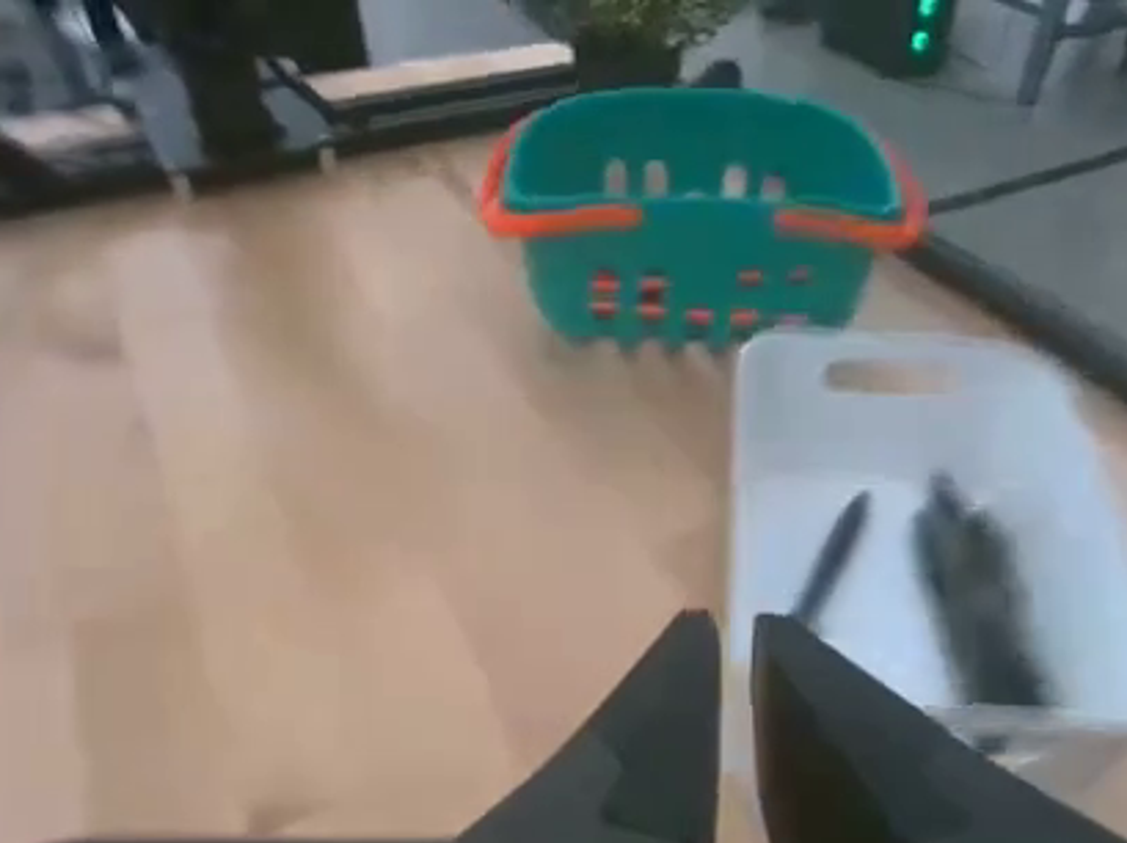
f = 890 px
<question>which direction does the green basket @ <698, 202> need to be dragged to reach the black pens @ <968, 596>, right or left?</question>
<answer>Right.</answer>
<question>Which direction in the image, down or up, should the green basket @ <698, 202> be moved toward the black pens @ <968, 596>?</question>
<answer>Down.</answer>
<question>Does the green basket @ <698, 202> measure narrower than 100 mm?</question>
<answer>Nope.</answer>
